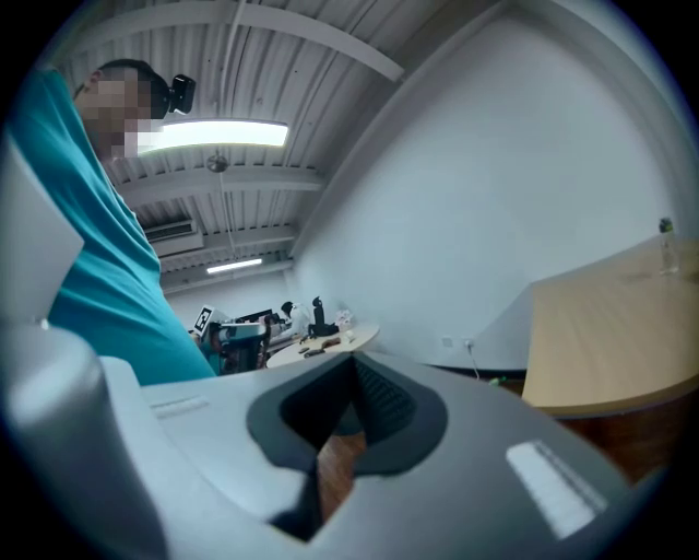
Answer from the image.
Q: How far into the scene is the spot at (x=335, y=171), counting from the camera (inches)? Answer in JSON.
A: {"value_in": 69.4}
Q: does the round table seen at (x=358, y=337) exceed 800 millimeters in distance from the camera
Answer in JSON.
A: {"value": true}
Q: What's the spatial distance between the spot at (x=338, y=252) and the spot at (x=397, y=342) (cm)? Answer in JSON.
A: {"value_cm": 135.8}
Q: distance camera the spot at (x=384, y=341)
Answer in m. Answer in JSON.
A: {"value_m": 1.831}
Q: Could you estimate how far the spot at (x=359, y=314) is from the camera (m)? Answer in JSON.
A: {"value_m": 2.112}
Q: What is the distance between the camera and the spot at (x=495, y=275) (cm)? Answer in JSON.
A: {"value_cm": 85.5}
